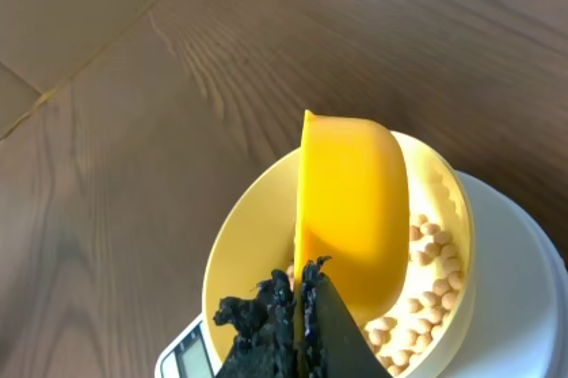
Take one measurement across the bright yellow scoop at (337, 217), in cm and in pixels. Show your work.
Real size ≈ 3.3 cm
Endpoints: (298, 215), (407, 222)
Size in pixels = √((407 - 298)² + (222 - 215)²) = 109 px
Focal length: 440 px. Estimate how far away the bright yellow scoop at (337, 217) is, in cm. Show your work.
Distance = focal length · real size / size in pixels = 440 · 3.3 / 109 = 13.3 cm
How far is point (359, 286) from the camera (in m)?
0.124
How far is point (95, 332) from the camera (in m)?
0.354
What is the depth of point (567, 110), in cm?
24.7
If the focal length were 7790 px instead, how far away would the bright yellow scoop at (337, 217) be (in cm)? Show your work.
Distance = focal length · real size / size in pixels = 7790 · 3.3 / 109 = 235.8 cm
